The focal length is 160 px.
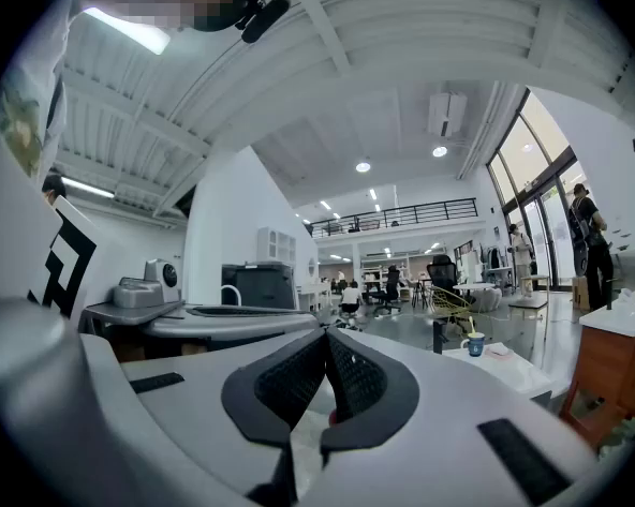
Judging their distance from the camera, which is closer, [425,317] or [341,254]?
[425,317]

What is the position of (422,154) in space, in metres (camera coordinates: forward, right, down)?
(4.767, 3.851, -3.680)

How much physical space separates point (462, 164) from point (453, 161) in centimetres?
58.2

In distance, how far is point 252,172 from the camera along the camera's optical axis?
115.89 inches

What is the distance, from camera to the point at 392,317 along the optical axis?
2920mm

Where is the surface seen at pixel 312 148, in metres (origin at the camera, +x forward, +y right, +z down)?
(5.244, -0.205, -3.805)

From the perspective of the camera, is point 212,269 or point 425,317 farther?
point 425,317

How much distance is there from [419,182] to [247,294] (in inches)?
280.00

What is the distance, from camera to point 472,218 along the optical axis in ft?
14.178

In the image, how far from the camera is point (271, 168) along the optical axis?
614.0 cm

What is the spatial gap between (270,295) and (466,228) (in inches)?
258.21

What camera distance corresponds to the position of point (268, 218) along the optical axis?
3.355 metres

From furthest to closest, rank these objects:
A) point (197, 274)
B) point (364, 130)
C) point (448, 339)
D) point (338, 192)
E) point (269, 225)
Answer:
point (338, 192) → point (364, 130) → point (269, 225) → point (448, 339) → point (197, 274)

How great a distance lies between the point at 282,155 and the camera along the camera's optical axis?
5528mm

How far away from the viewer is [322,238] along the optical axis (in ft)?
22.514

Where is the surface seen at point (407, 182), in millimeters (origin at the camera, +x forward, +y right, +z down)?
(5851, 3706, -2956)

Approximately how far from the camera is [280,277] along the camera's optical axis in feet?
5.113

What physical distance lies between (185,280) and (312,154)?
19.284ft

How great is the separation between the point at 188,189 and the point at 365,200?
6995 mm

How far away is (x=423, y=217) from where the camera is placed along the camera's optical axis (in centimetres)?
534.8

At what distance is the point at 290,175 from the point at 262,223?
4.406 metres

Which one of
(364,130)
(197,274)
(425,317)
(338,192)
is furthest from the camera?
(338,192)

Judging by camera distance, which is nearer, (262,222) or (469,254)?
(262,222)
